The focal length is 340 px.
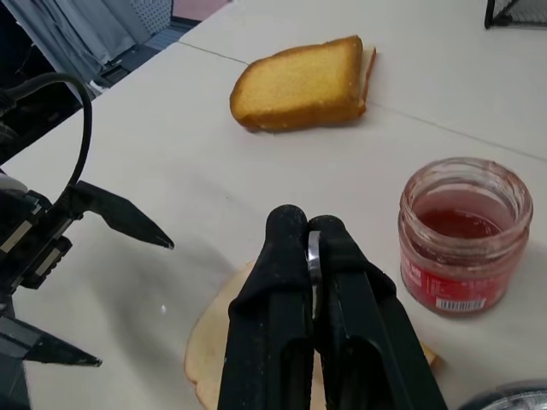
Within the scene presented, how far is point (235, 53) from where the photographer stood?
50.5 cm

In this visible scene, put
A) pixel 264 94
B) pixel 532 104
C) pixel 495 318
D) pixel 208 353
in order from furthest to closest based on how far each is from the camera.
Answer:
pixel 264 94, pixel 532 104, pixel 208 353, pixel 495 318

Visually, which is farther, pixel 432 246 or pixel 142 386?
pixel 142 386

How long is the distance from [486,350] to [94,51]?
1.474 metres

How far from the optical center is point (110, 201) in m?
0.204

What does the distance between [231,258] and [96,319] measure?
5.03 inches

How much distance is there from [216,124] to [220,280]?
21.1 centimetres

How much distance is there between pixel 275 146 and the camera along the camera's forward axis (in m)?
0.346

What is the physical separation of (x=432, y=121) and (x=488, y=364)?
0.653 ft

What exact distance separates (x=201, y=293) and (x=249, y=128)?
19.5 cm

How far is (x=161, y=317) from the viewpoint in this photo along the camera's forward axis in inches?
10.43

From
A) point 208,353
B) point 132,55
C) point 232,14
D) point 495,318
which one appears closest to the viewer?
point 495,318

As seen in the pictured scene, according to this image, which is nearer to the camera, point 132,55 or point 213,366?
point 213,366

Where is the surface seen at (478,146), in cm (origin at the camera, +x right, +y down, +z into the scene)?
(16.4, -4.8, 26.7)

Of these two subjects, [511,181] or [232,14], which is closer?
[511,181]

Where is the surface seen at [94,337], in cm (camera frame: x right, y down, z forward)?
(-14.5, 10.7, 27.4)

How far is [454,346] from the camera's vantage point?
0.191 meters

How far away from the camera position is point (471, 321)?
196 millimetres

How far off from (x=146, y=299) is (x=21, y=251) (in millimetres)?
107

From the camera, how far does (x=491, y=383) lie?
17.5 cm

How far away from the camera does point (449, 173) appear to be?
170mm

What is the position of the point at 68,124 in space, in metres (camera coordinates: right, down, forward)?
(-0.338, -0.139, 0.558)

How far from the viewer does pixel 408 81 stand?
0.339 metres
